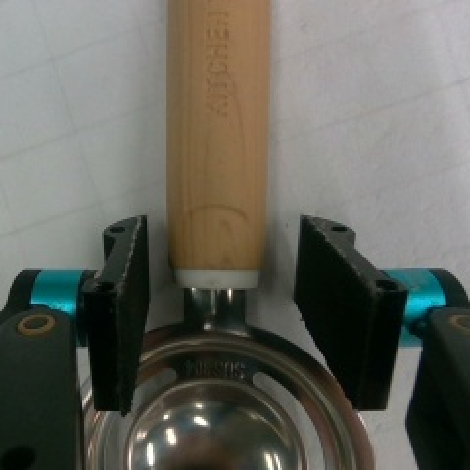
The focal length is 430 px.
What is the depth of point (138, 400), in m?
0.09
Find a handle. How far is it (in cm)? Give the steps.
Position in the image: (218, 28)
Opposite edges: (169, 144), (267, 144)
Size in pixels = 267 - 169 = 98 px
True size ≈ 2.2 cm
Depth = focal length × true size / size in pixels = 430 × 2.2 / 98 = 9.7 cm
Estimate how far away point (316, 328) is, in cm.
8.3
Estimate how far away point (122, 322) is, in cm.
6.7
